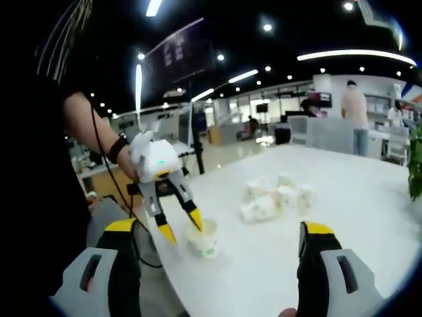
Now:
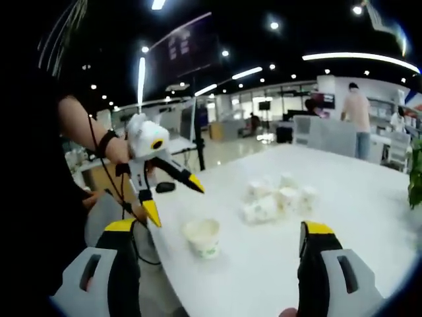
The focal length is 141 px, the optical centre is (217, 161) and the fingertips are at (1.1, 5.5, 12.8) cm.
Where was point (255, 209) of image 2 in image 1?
[252, 209]
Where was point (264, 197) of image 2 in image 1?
[262, 197]
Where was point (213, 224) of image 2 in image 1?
[211, 224]
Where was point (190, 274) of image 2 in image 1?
[190, 274]
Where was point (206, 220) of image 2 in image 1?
[204, 220]
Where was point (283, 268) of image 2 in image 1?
[282, 265]
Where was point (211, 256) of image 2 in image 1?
[210, 256]
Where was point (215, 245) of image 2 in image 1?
[214, 244]
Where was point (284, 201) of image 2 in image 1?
[281, 199]
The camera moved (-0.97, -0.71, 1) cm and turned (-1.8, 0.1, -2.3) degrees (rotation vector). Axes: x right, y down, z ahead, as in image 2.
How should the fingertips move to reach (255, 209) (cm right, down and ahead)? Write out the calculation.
In image 1: (252, 209)
Lens distortion: small
Corrected for the turn = (252, 209) rotated by (1.8, -0.1, 2.3) degrees = (250, 205)
Disparity in x = 250 - 255 = -5 px, too small to triangulate
Depth ≈ 33.9 cm
Right of the camera ≈ 9.7 cm
Down from the camera ≈ 12.6 cm
Offset = (right, down, depth) - fingertips = (9.7, 12.6, 33.9) - (1.1, 5.5, 12.8) = (8.6, 7.1, 21.1) cm
Would the fingertips close on that exact spot? no
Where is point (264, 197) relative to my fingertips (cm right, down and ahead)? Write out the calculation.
In image 1: (262, 197)
Lens distortion: small
Corrected for the turn = (262, 197) rotated by (1.8, -0.1, 2.3) degrees = (260, 194)
Disparity in x = 260 - 264 = -4 px, too small to triangulate
Depth ≈ 36.5 cm
Right of the camera ≈ 13.0 cm
Down from the camera ≈ 10.2 cm
Offset = (right, down, depth) - fingertips = (13.0, 10.2, 36.5) - (1.1, 5.5, 12.8) = (11.9, 4.7, 23.7) cm
Would the fingertips close on that exact spot? no
